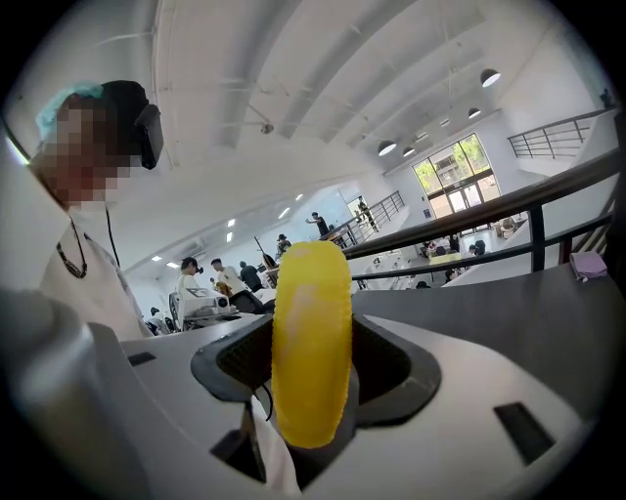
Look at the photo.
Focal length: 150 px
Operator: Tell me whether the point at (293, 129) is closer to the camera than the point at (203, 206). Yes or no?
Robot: No
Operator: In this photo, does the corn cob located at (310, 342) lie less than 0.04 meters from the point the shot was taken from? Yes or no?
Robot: No
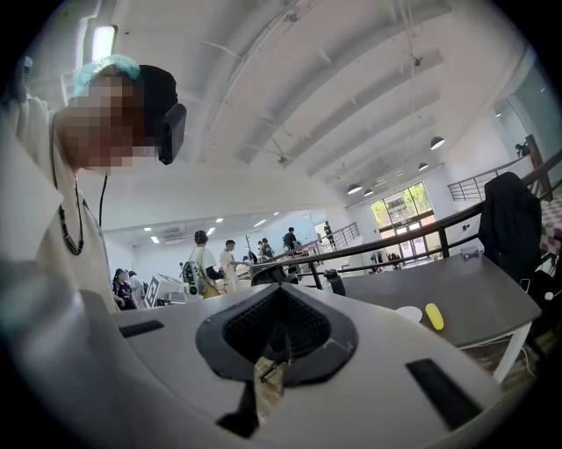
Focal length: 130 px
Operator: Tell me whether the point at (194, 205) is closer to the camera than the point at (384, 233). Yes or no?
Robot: Yes
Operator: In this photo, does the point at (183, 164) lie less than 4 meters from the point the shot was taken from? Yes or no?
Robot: Yes
